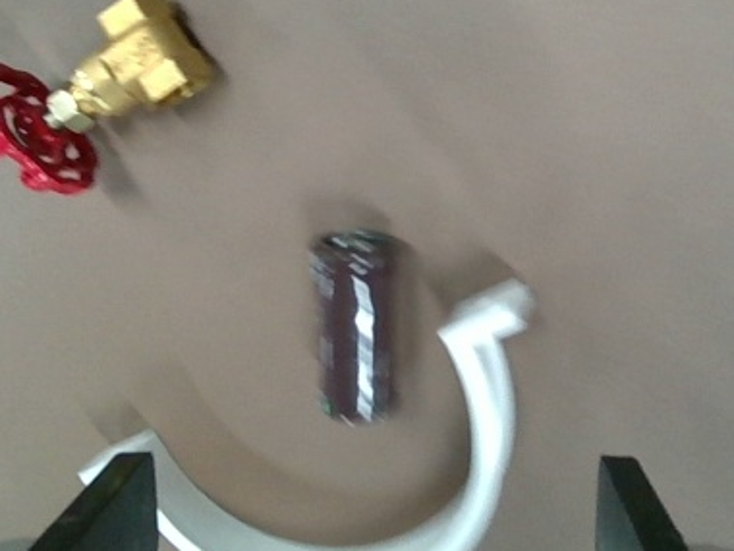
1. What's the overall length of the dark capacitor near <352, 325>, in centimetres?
6.7 centimetres end to end.
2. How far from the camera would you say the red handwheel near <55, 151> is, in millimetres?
261 millimetres or so.
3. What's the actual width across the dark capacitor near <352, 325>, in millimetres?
Just about 25 millimetres.
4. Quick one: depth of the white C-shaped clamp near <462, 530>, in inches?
The depth is 10.4 inches.
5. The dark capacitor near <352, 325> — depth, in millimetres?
It's about 254 millimetres away.
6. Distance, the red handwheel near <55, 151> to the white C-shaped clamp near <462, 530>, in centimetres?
It's about 19.6 centimetres.
